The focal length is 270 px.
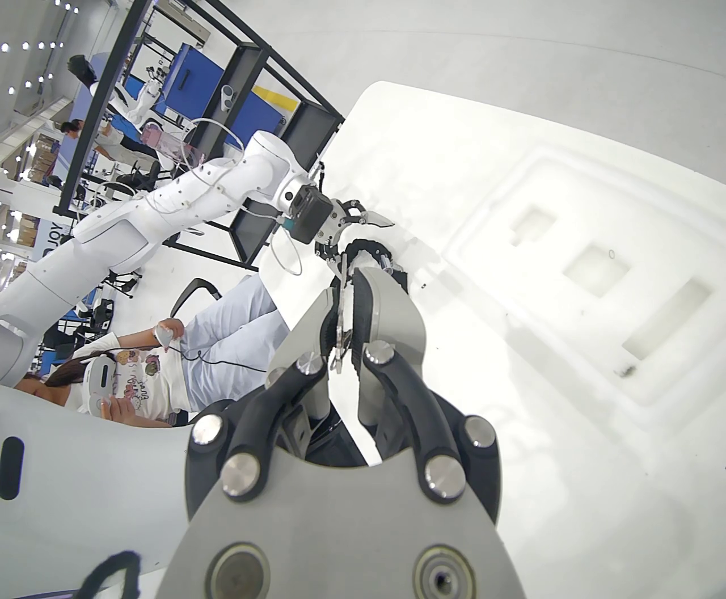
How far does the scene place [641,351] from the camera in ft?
0.85

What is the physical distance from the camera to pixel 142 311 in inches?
134.67

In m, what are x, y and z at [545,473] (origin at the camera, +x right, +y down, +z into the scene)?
(0.234, 0.228, 0.309)

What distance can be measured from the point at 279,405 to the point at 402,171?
55.5 cm

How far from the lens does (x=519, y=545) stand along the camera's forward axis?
30.6 cm

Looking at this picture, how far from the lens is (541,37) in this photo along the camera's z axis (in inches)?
40.31

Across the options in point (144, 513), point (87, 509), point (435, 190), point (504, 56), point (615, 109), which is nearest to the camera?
point (87, 509)

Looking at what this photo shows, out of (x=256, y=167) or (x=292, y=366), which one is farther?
(x=256, y=167)

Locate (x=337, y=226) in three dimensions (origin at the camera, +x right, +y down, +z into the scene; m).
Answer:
(-0.029, -0.100, 0.445)

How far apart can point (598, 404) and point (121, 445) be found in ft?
2.07

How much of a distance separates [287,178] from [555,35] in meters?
1.38

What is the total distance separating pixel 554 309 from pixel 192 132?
56.44 inches

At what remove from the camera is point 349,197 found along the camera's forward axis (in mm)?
627

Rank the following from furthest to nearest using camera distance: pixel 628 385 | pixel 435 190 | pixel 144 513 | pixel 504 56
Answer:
pixel 504 56
pixel 435 190
pixel 144 513
pixel 628 385

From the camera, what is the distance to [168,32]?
3200mm

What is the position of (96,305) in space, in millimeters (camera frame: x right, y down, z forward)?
(-3923, 276, 3910)

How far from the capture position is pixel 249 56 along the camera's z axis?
35.47 inches

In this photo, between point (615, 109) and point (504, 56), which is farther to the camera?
point (504, 56)

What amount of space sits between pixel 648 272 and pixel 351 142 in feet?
2.02

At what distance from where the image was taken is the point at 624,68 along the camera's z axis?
81.2 cm

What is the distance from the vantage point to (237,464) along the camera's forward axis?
0.188 feet

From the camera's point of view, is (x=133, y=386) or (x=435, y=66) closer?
(x=133, y=386)

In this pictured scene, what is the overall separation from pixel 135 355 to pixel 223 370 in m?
0.31
